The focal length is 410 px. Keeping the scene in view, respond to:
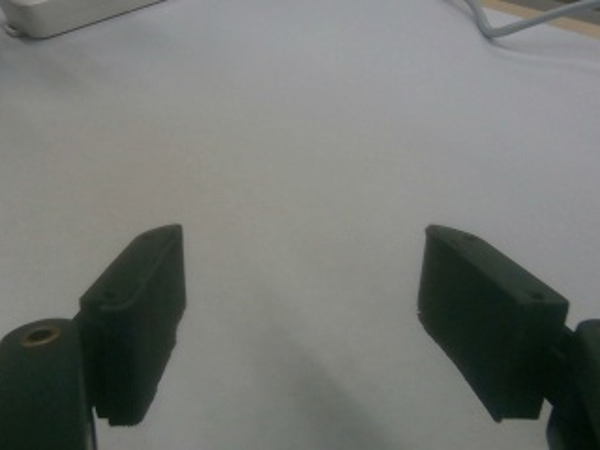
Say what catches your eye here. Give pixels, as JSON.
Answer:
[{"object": "power strip", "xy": [72, 15]}]

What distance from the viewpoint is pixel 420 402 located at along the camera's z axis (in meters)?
0.143

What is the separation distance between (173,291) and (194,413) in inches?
2.80

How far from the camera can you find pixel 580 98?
282 mm

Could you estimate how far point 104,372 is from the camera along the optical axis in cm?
6.3

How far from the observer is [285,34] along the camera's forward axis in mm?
335

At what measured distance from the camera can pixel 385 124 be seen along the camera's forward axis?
253mm

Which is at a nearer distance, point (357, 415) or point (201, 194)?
point (357, 415)

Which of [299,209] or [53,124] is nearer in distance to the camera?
[299,209]

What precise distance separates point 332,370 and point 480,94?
221 mm

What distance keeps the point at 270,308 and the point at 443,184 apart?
4.55 inches

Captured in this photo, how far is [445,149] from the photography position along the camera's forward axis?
9.41 inches

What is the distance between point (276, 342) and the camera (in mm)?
154

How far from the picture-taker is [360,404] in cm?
14.1

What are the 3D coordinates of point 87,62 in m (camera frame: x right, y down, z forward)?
(-0.162, -0.124, 0.297)

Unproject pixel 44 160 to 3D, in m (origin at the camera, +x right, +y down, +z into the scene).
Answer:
(-0.145, -0.037, 0.219)

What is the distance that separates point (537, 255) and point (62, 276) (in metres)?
0.208
